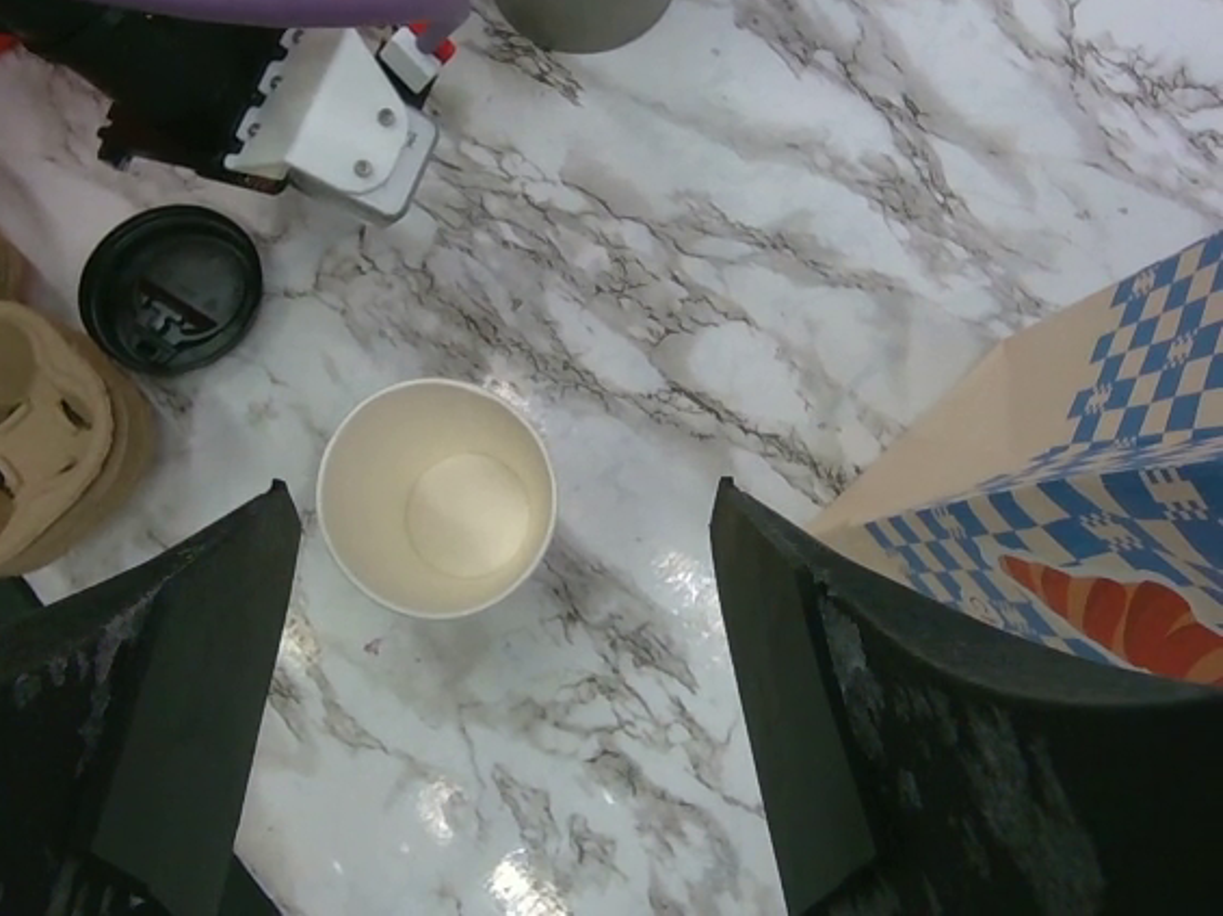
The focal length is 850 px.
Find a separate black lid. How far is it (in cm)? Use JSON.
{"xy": [172, 282], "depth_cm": 44.1}
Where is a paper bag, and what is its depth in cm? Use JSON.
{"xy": [1053, 503], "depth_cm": 19.8}
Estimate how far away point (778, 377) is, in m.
0.428
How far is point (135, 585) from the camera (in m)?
0.102
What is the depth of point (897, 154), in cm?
45.1
